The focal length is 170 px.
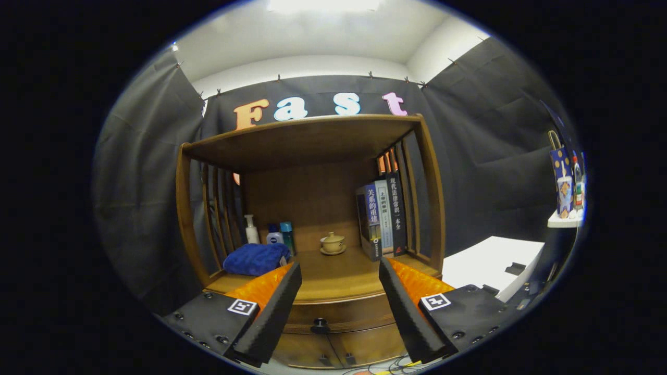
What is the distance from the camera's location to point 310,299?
0.31m

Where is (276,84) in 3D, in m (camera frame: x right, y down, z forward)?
(-0.641, -1.320, 1.337)

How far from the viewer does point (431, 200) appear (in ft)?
1.16

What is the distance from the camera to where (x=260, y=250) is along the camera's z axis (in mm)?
524

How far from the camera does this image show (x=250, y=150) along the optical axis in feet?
1.42

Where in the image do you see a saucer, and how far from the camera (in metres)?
(333, 252), 0.621 metres

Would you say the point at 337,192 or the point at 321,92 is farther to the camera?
the point at 321,92

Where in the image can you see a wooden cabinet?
(432, 208)

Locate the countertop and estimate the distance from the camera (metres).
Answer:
(333, 279), 0.414 metres

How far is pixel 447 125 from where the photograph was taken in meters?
1.27

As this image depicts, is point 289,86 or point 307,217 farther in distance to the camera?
point 289,86

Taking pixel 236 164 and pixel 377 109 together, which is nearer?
pixel 236 164

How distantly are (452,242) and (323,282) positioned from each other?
4.287 ft

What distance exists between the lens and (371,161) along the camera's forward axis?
30.16 inches

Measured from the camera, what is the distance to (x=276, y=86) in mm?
1336

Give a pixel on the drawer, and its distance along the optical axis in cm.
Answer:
[339, 315], 29.0 cm

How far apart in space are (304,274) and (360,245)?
33.3 centimetres

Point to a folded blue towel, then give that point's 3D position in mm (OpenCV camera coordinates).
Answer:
(256, 259), at (-250, 231, 449)

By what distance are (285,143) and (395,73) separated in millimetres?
1960

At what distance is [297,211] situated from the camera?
72.4cm

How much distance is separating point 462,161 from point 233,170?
5.396ft

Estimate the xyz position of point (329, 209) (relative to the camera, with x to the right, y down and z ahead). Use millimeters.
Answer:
(-38, 73, 736)
